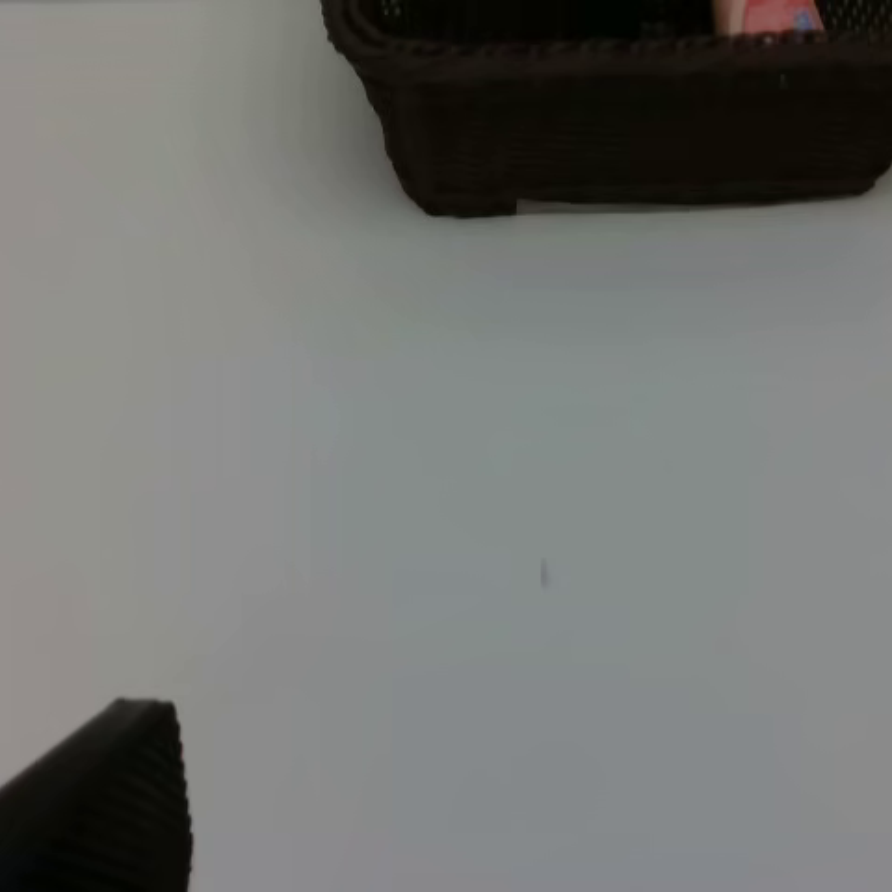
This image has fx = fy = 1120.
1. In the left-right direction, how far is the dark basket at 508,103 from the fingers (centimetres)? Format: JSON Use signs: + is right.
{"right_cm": -0.6}
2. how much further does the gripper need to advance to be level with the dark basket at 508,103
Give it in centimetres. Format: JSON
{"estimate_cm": 39.0}
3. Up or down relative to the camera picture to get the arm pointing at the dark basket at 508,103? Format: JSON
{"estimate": "up"}
